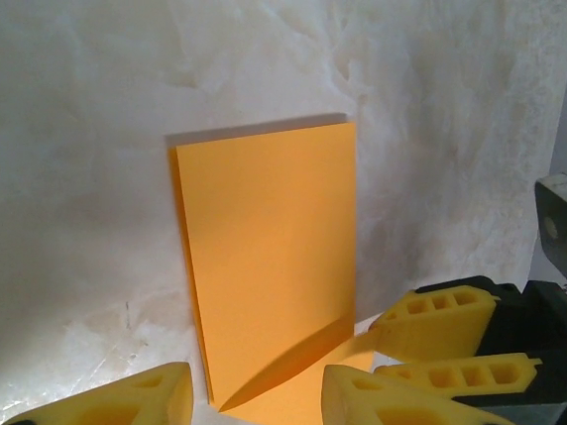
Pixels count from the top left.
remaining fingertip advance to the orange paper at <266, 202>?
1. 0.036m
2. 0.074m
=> 2
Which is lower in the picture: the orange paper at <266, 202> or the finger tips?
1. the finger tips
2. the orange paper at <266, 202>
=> 1
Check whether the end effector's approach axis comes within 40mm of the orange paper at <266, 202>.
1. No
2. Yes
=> 2
